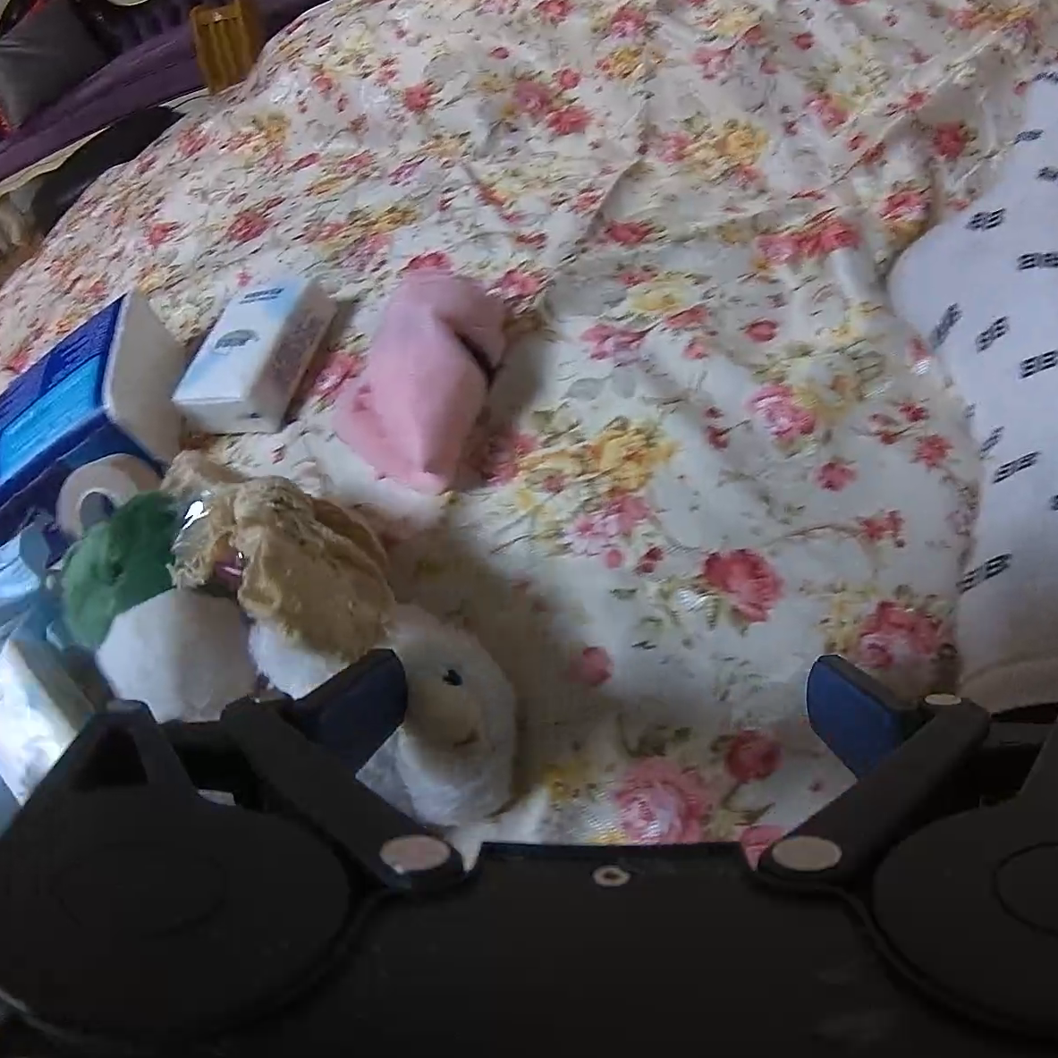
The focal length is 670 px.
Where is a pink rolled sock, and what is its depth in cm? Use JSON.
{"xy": [427, 376], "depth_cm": 20.3}
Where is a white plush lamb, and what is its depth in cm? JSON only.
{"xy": [456, 707], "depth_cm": 13.6}
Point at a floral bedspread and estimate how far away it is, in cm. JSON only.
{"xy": [688, 180], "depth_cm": 33.8}
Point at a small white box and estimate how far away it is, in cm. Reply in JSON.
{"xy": [257, 354], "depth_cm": 24.1}
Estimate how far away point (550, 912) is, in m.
0.049
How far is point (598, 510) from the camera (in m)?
0.213
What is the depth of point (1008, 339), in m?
0.209
